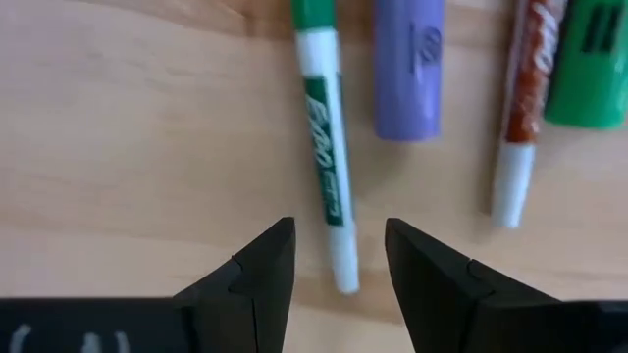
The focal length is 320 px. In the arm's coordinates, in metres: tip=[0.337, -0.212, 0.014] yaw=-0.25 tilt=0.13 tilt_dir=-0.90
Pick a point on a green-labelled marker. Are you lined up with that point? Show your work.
Green-labelled marker: pixel (327, 156)
Spot straight below the gripper: (344, 231)
Error right in the image ≈ -0.006 m
Error up in the image ≈ 0.027 m
Image right, in the arm's axes = (cos(yaw), sin(yaw)) = (cos(-0.25), sin(-0.25)) = (0.969, -0.247)
Image up, in the arm's axes = (-sin(yaw), cos(yaw)) = (0.247, 0.969)
Move = error right × image right + error up × image up = -0.006 × (0.969, -0.247) + 0.027 × (0.247, 0.969) = (0.001, 0.028) m
New position = tip + move = (0.337, -0.212) + (0.001, 0.028) = (0.338, -0.184) m
Length of the move = √(0.001² + 0.028²) = 0.028 m
Lined up (within 0.02 m)? 0.028 ≥ 0.02, so no
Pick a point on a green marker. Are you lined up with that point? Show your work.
Green marker: pixel (589, 64)
Spot straight below the gripper: (344, 231)
Error right in the image ≈ 0.065 m
Error up in the image ≈ 0.055 m
Image right, in the arm's axes = (cos(yaw), sin(yaw)) = (cos(-0.25), sin(-0.25)) = (0.969, -0.247)
Image up, in the arm's axes = (-sin(yaw), cos(yaw)) = (0.247, 0.969)
Move = error right × image right + error up × image up = 0.065 × (0.969, -0.247) + 0.055 × (0.247, 0.969) = (0.077, 0.037) m
New position = tip + move = (0.337, -0.212) + (0.077, 0.037) = (0.414, -0.175) m
Length of the move = √(0.077² + 0.037²) = 0.085 m
Lined up (within 0.02 m)? 0.085 ≥ 0.02, so no
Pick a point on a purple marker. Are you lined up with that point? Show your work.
Purple marker: pixel (407, 68)
Spot straight below the gripper: (344, 231)
Error right in the image ≈ 0.015 m
Error up in the image ≈ 0.054 m
Image right, in the arm's axes = (cos(yaw), sin(yaw)) = (cos(-0.25), sin(-0.25)) = (0.969, -0.247)
Image up, in the arm's axes = (-sin(yaw), cos(yaw)) = (0.247, 0.969)
Move = error right × image right + error up × image up = 0.015 × (0.969, -0.247) + 0.054 × (0.247, 0.969) = (0.028, 0.049) m
New position = tip + move = (0.337, -0.212) + (0.028, 0.049) = (0.365, -0.163) m
Length of the move = √(0.028² + 0.049²) = 0.056 m
Lined up (within 0.02 m)? 0.056 ≥ 0.02, so no
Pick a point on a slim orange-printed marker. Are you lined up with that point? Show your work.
Slim orange-printed marker: pixel (518, 108)
Spot straight below the gripper: (344, 231)
Error right in the image ≈ 0.053 m
Error up in the image ≈ 0.041 m
Image right, in the arm's axes = (cos(yaw), sin(yaw)) = (cos(-0.25), sin(-0.25)) = (0.969, -0.247)
Image up, in the arm's axes = (-sin(yaw), cos(yaw)) = (0.247, 0.969)
Move = error right × image right + error up × image up = 0.053 × (0.969, -0.247) + 0.041 × (0.247, 0.969) = (0.061, 0.027) m
New position = tip + move = (0.337, -0.212) + (0.061, 0.027) = (0.398, -0.185) m
Length of the move = √(0.061² + 0.027²) = 0.067 m
Lined up (within 0.02 m)? 0.067 ≥ 0.02, so no
